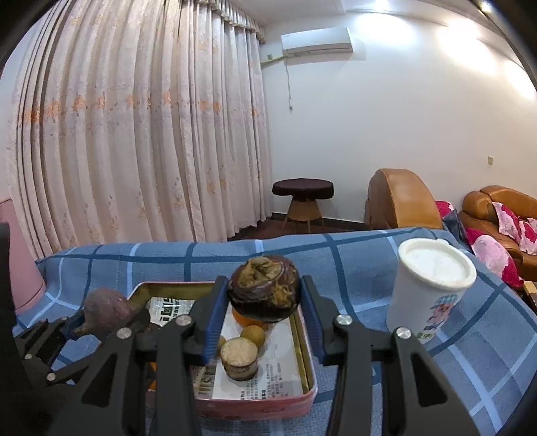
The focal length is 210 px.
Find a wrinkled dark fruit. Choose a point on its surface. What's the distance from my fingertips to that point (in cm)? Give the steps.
Where the fingertips would meet: at (264, 286), depth ~ 12.9 cm
Wrinkled dark fruit: at (263, 291), depth ~ 10.0 cm
Forward = object depth - fingertip depth = 10.0 - 12.9 = -2.9 cm
Right of the fingertips ~ 0.0 cm
Down from the fingertips ~ -0.6 cm
Total distance = sqrt(forward**2 + right**2 + down**2) = sqrt((-2.9)**2 + 0.0**2 + (-0.6)**2) = 3.0 cm
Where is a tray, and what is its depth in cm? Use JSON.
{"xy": [297, 403], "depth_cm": 10.2}
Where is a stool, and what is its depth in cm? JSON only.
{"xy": [306, 191], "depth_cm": 185.8}
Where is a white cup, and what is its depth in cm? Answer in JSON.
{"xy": [435, 273], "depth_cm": 13.9}
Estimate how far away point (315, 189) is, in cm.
183.4
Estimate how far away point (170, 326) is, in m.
0.068
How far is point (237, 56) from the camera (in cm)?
154.1
